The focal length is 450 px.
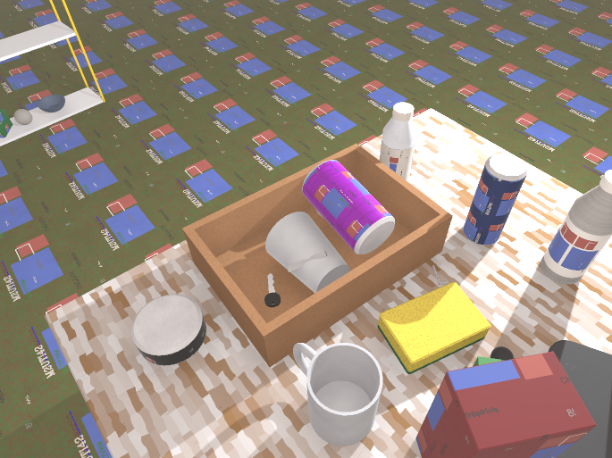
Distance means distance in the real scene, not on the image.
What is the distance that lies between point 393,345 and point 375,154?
384 millimetres

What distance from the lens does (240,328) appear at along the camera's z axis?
1.920ft

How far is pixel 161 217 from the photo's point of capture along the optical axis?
1.619 meters

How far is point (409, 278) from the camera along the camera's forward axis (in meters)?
0.629

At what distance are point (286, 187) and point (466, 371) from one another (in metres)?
0.382

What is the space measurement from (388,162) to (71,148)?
5.341 ft

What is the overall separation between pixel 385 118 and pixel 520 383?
1.756 metres

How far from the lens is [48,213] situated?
64.81 inches

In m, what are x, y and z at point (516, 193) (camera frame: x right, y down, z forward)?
(0.277, -0.047, 0.591)

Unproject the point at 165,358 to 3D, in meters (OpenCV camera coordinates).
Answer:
(-0.164, 0.152, 0.535)

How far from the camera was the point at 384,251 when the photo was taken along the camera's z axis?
56.7 cm

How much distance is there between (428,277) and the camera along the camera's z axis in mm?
630

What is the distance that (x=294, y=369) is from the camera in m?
0.545

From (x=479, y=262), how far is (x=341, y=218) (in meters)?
0.227

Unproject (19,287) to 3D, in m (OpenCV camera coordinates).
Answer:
(-0.888, 0.180, 1.431)

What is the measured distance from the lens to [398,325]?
54.5cm

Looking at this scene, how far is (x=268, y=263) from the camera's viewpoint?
25.63 inches
